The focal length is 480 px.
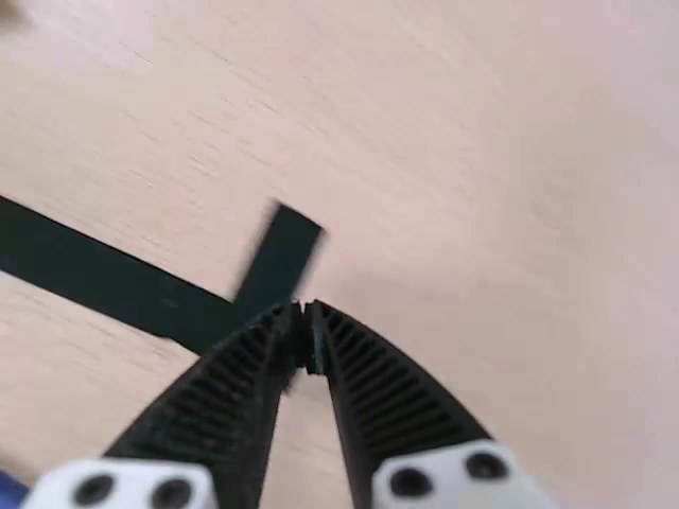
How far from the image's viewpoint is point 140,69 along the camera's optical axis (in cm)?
13.9

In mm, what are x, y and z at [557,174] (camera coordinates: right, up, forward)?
(81, 27, 175)

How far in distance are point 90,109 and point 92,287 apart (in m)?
0.05

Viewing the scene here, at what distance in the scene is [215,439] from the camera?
0.08 m

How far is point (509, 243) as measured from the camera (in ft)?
0.56

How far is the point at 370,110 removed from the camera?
0.513ft

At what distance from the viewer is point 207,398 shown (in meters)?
0.09

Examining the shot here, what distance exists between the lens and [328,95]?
0.15 meters

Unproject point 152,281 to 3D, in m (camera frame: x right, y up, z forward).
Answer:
(-0.053, -0.010, 0.142)

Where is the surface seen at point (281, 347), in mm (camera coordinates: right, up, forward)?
(-12, -24, 114)

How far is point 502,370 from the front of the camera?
0.17m

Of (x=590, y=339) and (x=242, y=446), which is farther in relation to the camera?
(x=590, y=339)

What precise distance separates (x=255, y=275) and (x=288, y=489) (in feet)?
0.23

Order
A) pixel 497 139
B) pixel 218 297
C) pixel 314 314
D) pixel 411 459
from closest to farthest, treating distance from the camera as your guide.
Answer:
1. pixel 411 459
2. pixel 314 314
3. pixel 218 297
4. pixel 497 139

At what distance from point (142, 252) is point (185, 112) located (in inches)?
1.69

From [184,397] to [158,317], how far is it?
0.06 m

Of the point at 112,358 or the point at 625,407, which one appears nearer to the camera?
the point at 112,358

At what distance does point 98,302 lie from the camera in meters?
0.14

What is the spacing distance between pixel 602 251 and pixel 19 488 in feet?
0.67

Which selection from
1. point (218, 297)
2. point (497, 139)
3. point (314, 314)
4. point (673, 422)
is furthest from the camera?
point (673, 422)

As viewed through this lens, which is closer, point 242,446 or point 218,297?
point 242,446

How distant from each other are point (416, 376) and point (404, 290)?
0.215ft

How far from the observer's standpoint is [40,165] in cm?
13.4
